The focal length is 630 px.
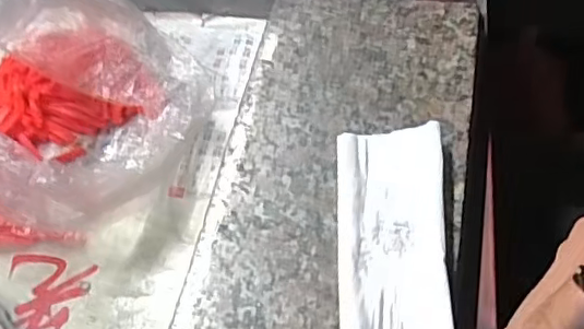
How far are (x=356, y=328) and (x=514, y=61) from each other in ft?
3.803

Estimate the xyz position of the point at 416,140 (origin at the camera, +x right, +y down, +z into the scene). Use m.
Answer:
(0.066, -0.013, 0.333)

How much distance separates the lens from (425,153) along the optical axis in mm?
327

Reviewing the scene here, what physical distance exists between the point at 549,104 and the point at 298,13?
116.3 centimetres

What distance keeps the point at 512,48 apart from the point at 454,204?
1.052 metres

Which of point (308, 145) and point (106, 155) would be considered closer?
point (308, 145)

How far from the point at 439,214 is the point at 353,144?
0.064 metres

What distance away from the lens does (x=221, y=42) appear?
0.444m

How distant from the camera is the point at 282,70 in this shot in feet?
1.272

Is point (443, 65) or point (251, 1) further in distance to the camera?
point (251, 1)

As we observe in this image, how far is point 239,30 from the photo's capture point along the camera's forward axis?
445 millimetres

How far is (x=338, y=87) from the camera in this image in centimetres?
37.2

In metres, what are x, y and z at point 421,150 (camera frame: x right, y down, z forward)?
(0.068, -0.007, 0.329)

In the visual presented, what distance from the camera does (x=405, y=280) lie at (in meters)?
0.293

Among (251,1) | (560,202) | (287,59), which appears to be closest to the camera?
(287,59)

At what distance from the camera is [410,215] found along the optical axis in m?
0.311

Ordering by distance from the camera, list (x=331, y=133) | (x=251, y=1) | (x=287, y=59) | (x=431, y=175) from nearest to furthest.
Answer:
(x=431, y=175) → (x=331, y=133) → (x=287, y=59) → (x=251, y=1)

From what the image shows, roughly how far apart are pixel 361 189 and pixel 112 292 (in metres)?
0.145

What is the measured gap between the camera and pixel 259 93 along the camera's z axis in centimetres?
37.9

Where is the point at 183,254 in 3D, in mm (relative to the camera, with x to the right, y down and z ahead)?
(-59, 49, 350)

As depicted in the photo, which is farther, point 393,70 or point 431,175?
point 393,70

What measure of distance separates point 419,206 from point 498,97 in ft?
3.860

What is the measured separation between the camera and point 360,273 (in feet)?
0.969
